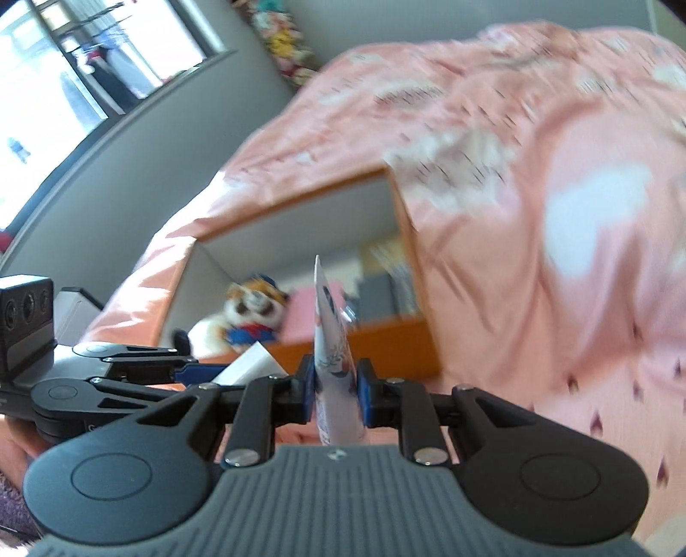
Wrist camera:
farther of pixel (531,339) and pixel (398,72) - pixel (398,72)
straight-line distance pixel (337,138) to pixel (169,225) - 15.9 inches
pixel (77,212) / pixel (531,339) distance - 65.0 inches
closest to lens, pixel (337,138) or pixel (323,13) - pixel (337,138)
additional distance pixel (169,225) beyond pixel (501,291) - 10.8 inches
